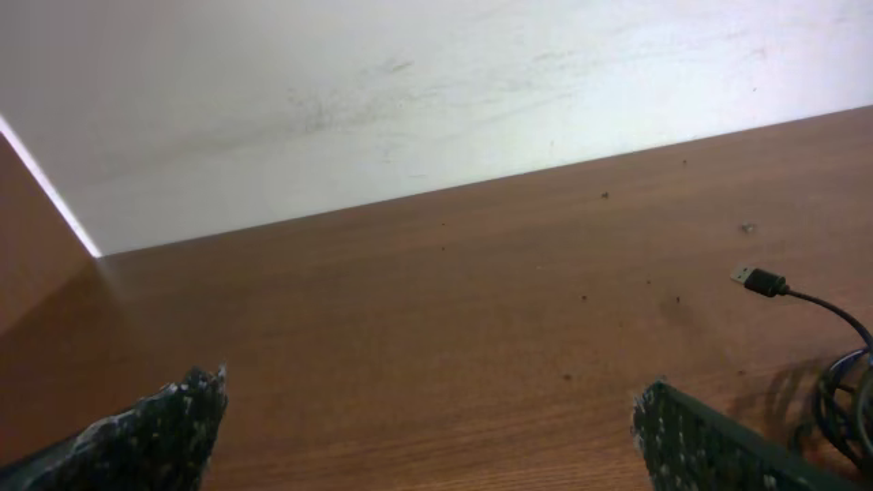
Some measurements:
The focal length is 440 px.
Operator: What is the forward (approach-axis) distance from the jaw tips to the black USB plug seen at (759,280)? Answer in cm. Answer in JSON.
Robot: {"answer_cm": 17.2}
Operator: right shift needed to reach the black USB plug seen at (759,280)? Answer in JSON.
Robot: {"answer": true}
